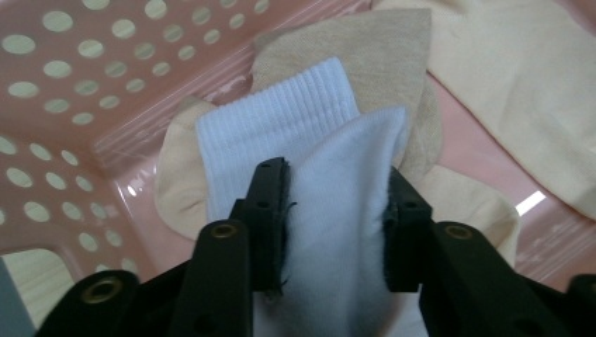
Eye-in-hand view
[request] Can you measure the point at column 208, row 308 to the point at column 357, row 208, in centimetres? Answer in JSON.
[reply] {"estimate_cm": 5.4}
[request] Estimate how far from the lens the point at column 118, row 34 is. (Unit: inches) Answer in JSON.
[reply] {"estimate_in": 4.8}
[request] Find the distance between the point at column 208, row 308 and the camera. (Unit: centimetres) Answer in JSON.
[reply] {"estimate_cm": 5.0}
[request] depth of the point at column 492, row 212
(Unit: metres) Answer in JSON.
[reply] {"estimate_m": 0.144}
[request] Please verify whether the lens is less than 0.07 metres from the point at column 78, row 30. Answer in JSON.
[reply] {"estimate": false}
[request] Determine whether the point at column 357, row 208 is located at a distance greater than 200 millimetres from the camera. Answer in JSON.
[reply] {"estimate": false}
